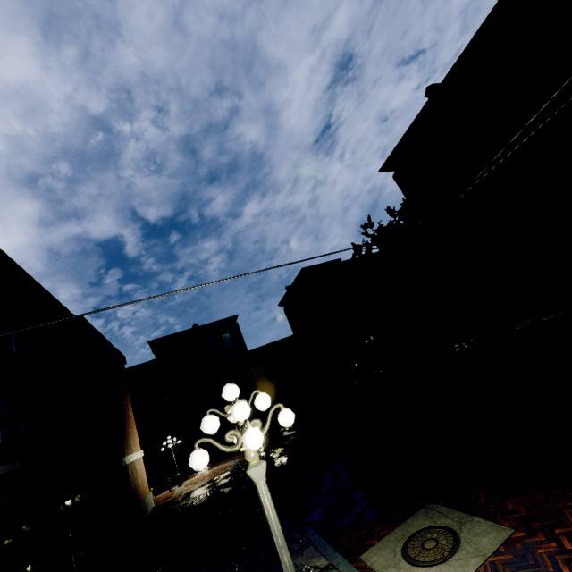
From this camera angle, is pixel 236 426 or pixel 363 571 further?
pixel 363 571

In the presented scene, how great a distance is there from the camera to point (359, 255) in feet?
56.0

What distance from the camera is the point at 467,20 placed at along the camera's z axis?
216 ft

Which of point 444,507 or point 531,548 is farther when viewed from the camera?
point 444,507

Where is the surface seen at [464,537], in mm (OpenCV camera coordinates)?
(3129, 4416, 5020)

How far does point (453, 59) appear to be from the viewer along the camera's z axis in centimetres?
7138

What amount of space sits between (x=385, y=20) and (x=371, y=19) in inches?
157

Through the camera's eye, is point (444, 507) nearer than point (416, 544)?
No

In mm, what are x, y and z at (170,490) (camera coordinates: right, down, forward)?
(-8663, 15285, 21406)

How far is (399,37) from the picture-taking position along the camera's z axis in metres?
75.4

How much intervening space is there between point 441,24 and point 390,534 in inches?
3930

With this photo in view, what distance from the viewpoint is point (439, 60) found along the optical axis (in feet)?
240

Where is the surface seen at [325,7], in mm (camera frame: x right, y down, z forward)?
(11082, -77571, 79688)

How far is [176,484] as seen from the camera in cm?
2430

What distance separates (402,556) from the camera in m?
5.21

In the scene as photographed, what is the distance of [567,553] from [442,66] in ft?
324

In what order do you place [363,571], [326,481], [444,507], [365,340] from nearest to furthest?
[363,571] < [444,507] < [326,481] < [365,340]

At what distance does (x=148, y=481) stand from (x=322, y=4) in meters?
113

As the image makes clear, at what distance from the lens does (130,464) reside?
54.7 ft

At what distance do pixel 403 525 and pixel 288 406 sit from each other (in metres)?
32.1

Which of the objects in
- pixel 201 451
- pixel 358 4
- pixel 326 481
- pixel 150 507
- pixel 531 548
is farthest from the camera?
pixel 358 4

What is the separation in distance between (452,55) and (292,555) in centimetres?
9957

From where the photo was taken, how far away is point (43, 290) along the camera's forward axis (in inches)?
395
